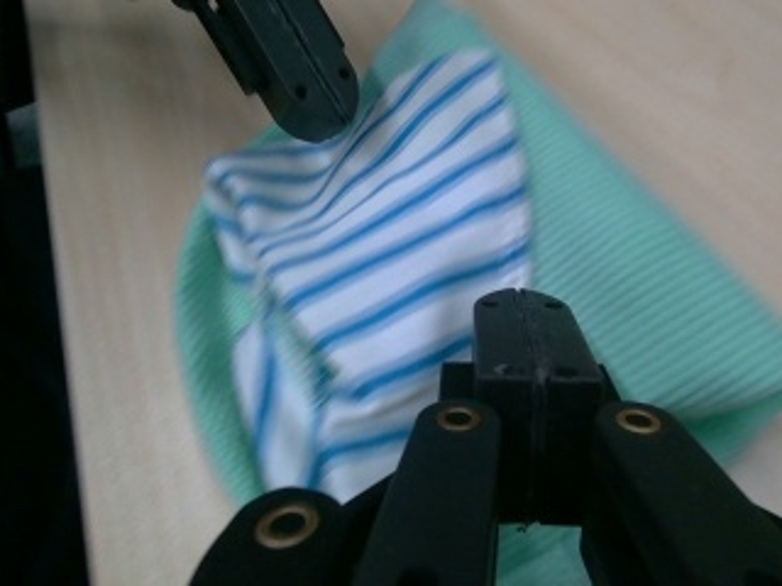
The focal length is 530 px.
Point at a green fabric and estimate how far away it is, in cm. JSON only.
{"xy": [700, 352], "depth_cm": 10.9}
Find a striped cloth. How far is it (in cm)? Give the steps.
Pixel: (372, 220)
Opposite edges: (257, 312), (527, 245)
Size in the image = √((527 - 257)² + (312 - 245)²) = 278 px
Real size ≈ 8.2 cm
Depth = focal length · real size / size in the image = 530 · 8.2 / 278 = 15.6 cm
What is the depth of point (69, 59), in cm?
25.2
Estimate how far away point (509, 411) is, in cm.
7.4
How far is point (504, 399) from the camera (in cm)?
7.4
